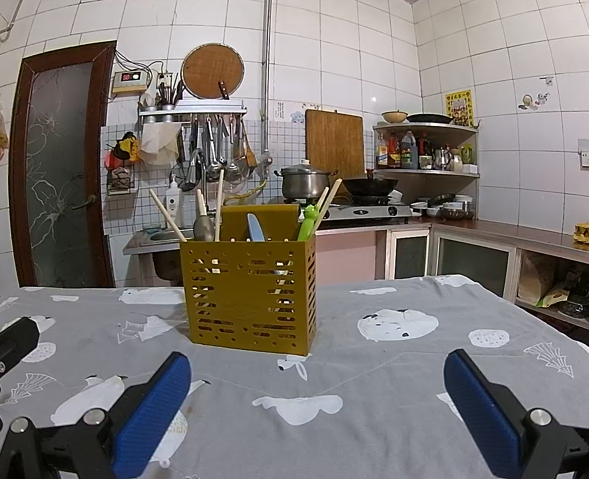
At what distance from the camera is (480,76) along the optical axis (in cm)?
166.6

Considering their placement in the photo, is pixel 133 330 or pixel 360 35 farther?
pixel 360 35

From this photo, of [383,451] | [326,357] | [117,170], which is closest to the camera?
[383,451]

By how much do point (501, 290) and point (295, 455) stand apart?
141.8 cm

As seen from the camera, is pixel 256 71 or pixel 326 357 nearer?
pixel 326 357

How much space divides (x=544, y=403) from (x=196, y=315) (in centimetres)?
39.2

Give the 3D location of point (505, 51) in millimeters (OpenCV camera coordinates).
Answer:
(1375, -1308, 1424)

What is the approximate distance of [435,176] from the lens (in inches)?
84.33

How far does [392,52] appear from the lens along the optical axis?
205.4 centimetres

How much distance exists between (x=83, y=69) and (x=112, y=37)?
0.797ft

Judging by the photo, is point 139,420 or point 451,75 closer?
point 139,420

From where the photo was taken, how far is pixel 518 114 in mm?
1467

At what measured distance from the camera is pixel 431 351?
0.313 meters

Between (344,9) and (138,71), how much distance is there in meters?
1.526

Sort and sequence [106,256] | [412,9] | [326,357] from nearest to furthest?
[326,357] < [106,256] < [412,9]

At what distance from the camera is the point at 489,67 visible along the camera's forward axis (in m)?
1.580

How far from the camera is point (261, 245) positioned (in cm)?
32.6

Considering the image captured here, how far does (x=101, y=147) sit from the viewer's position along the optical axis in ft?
4.556

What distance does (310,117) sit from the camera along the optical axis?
1.838 m

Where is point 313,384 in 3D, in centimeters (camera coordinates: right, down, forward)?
(1.7, 13.8, 27.1)

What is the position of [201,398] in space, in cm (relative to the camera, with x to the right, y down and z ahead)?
(-8.8, 14.5, 25.0)

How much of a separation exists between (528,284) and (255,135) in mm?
1649

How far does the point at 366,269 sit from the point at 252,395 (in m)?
1.348
